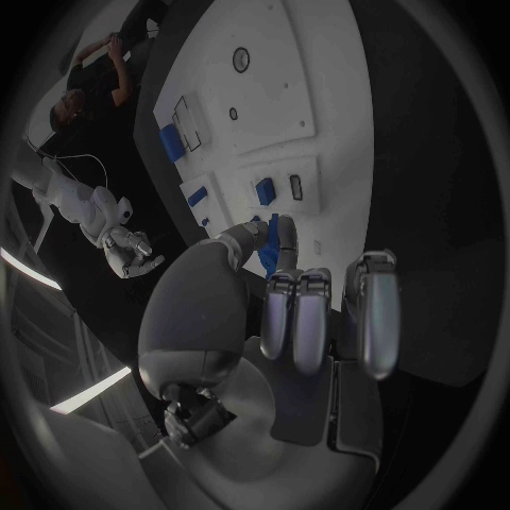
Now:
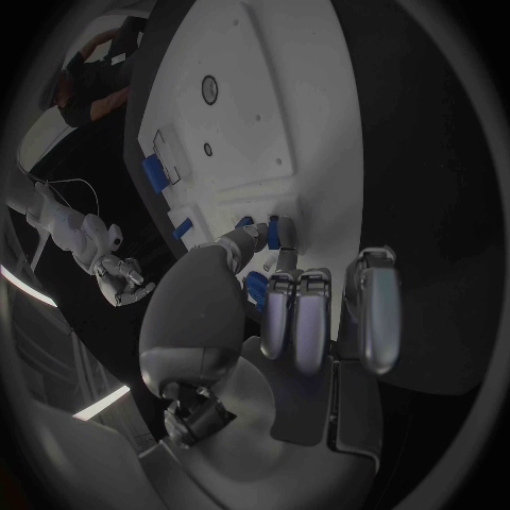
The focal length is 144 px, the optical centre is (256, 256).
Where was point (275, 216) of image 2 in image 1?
[295, 176]
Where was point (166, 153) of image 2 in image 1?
[187, 119]
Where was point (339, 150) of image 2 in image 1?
[354, 117]
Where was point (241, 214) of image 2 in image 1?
[261, 175]
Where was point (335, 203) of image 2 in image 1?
[350, 164]
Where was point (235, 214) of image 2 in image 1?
[254, 176]
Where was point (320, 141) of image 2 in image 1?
[338, 109]
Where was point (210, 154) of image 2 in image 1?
[236, 118]
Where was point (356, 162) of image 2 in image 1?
[368, 128]
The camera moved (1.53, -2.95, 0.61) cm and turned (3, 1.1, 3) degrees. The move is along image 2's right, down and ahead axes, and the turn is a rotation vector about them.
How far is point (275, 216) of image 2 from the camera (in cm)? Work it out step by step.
In image 1: (295, 176)
Lens distortion: too large to triangulate
Depth ≈ 13.0 cm
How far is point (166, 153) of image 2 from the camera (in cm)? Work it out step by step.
In image 1: (187, 119)
Lens distortion: too large to triangulate
Depth ≈ 16.1 cm
